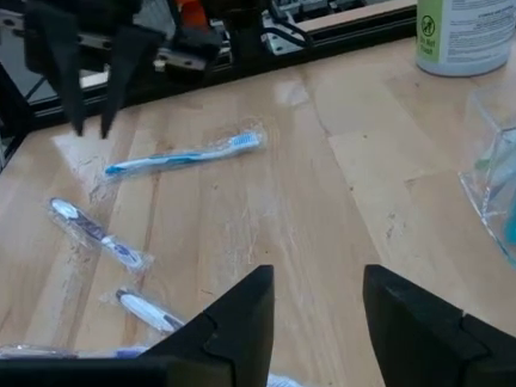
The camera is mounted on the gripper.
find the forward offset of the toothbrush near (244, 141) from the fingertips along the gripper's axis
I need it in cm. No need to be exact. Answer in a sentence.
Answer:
For the fingertips to be even with the toothbrush near (244, 141), the arm must advance 33 centimeters.
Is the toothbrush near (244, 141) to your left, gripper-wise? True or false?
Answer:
True
